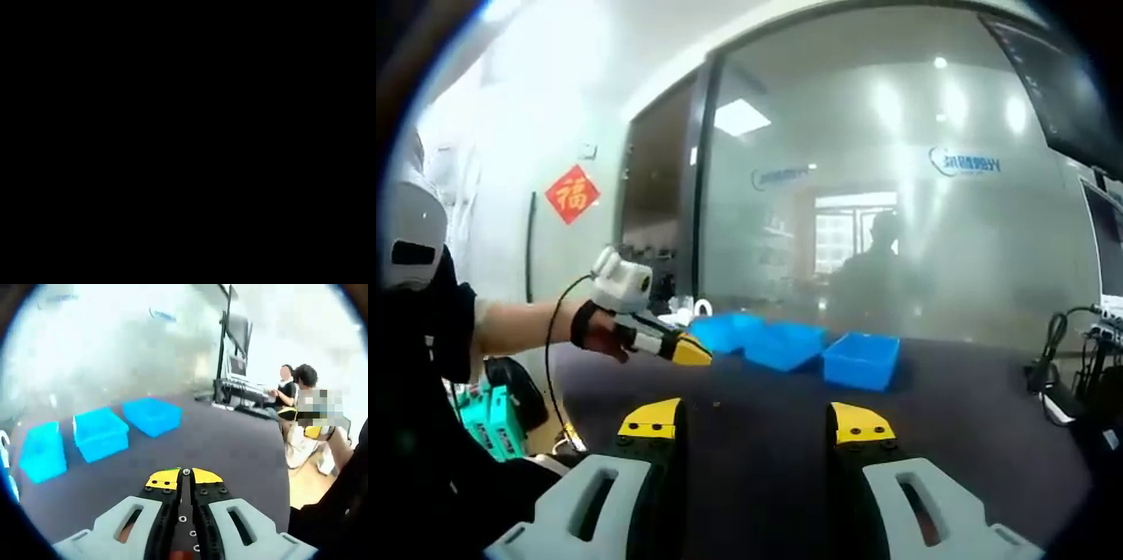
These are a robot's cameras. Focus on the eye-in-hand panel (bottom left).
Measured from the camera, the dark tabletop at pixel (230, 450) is 10.9 inches away.
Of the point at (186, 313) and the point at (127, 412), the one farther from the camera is the point at (186, 313).
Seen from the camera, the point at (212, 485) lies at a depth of 2.9 inches.
